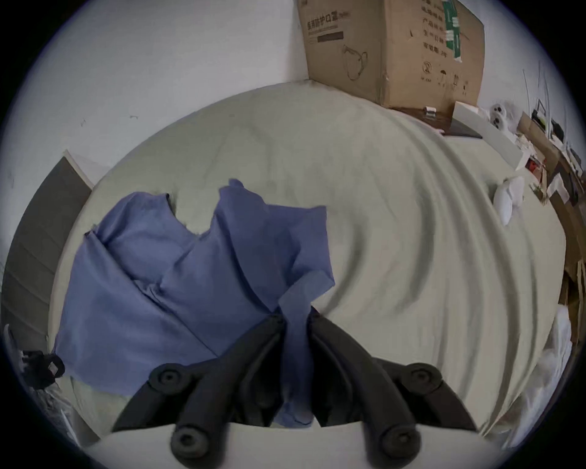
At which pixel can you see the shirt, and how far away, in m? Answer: (174, 287), 0.138 m
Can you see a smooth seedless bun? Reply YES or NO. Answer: NO
